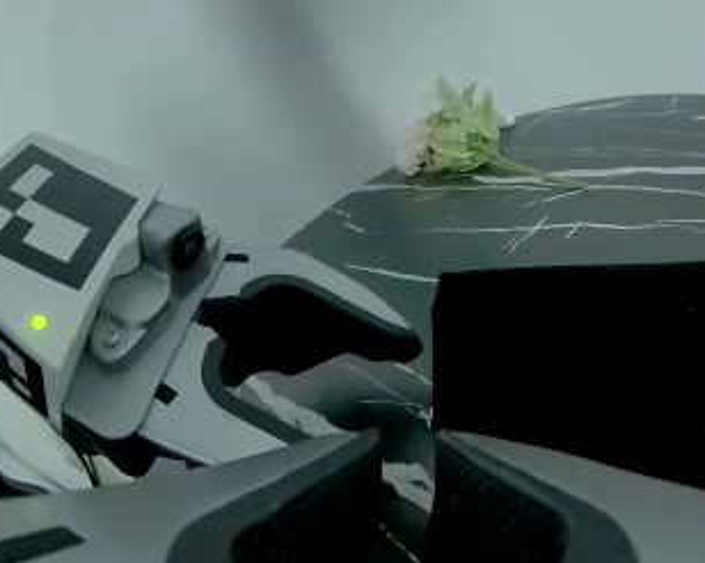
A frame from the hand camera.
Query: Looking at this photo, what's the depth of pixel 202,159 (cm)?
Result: It's about 48.9cm away.
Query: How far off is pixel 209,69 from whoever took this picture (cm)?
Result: 42.9cm from the camera.
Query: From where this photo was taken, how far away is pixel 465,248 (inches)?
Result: 11.2in, roughly.
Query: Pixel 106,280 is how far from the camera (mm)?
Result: 108mm or so.
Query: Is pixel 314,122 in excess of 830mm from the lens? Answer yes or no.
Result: No.
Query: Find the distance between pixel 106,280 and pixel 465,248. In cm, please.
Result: It's about 25.4cm.
